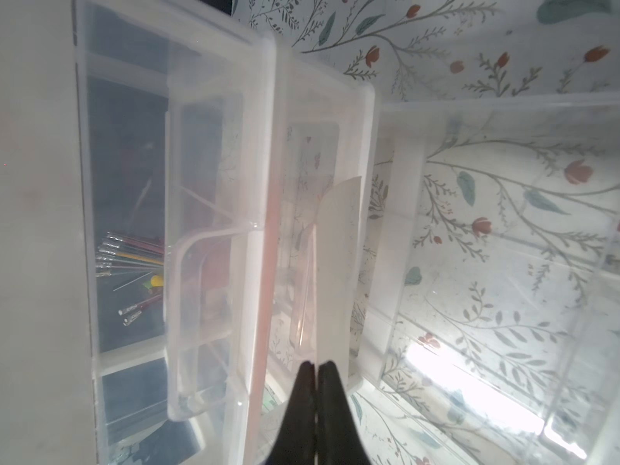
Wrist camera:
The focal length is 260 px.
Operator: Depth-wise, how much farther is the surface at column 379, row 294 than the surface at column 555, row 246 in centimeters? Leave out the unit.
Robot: 9.3
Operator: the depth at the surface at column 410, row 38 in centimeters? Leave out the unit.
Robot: 19.9
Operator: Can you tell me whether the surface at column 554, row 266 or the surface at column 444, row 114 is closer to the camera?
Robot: surface at column 554, row 266
